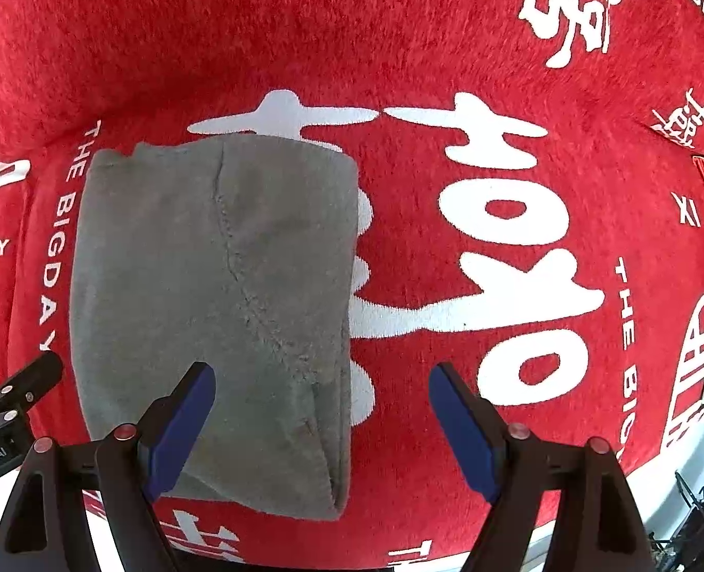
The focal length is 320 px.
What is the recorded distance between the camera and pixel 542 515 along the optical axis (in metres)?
0.220

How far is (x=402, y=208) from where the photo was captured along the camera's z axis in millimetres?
257

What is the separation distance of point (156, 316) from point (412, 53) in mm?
327

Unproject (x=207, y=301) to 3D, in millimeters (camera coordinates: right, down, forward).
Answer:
(-92, 10, 189)

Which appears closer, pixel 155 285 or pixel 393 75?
pixel 155 285

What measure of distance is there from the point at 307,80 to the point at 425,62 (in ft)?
0.422

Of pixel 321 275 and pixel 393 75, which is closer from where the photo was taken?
pixel 321 275

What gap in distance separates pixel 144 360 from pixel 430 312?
21.0 centimetres

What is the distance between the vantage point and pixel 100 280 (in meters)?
0.187

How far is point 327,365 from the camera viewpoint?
181mm

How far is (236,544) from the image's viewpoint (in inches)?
8.42

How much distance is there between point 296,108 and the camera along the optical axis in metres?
0.278

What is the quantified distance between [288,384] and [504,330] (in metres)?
0.175

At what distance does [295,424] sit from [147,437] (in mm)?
128

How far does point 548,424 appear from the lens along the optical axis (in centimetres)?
22.6

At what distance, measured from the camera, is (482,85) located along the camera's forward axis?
0.288 metres

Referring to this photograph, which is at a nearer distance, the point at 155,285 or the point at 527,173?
the point at 155,285

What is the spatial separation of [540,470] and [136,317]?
234mm

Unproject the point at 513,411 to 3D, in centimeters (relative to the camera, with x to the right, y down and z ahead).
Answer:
(13.8, 10.4, 22.8)

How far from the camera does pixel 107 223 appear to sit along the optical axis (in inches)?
7.81

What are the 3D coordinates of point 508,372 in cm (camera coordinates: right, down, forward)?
(13.0, 7.0, 23.3)
